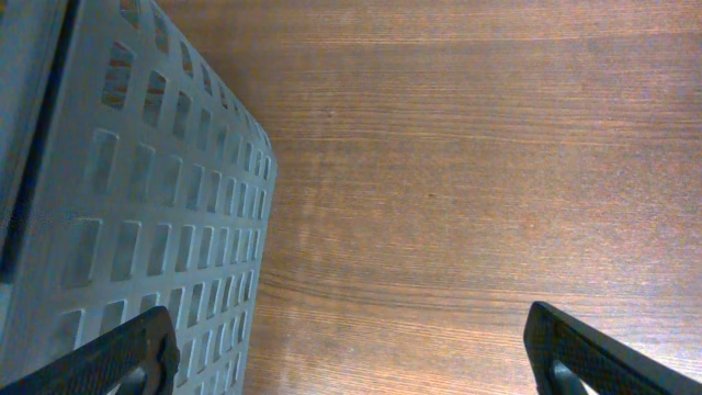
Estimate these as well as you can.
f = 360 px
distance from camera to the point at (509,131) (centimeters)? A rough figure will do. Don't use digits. Thirty-four centimetres
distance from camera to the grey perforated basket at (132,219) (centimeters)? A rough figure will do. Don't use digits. Sixteen centimetres
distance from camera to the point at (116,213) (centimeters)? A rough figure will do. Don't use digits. Fifteen centimetres
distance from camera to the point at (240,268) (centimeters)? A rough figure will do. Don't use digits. Thirty-one centimetres
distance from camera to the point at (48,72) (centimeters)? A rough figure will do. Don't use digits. Twelve centimetres
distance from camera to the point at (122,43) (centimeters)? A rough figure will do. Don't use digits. Fifteen centimetres
